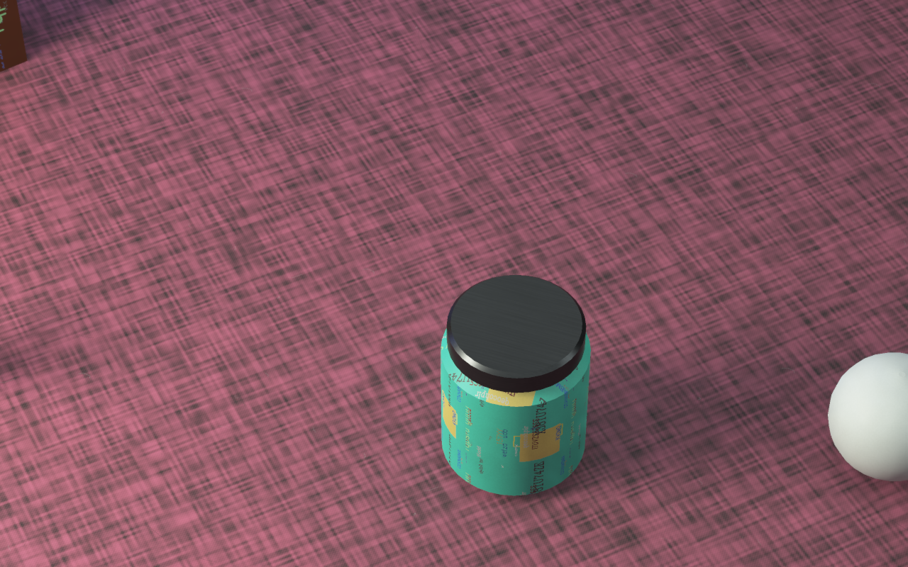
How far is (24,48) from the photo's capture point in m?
1.466

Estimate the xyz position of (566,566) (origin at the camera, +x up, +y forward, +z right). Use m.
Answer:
(-0.144, 1.210, 0.057)

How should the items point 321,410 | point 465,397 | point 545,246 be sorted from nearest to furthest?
point 465,397, point 321,410, point 545,246

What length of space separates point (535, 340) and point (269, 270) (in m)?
0.224

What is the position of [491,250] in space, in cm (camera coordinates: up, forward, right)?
(1.9, 136.3, 2.1)

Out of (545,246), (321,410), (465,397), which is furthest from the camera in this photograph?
(545,246)

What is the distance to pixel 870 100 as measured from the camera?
144.9 centimetres

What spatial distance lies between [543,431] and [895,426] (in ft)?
0.583

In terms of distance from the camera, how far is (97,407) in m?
1.283

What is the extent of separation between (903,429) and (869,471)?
0.034 metres

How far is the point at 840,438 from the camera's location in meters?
1.222

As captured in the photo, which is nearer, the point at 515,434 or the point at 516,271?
the point at 515,434

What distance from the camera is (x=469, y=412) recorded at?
1.198m

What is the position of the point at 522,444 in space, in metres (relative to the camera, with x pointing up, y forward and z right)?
(-0.081, 1.203, 0.035)

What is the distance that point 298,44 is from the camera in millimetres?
1485

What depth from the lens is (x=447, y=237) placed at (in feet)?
4.495

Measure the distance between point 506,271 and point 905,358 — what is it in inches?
9.63

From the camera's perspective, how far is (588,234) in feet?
4.498

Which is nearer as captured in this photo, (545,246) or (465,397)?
(465,397)

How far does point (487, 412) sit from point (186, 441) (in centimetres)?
17.8

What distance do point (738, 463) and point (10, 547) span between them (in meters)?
0.380

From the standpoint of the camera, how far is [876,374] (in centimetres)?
121.3
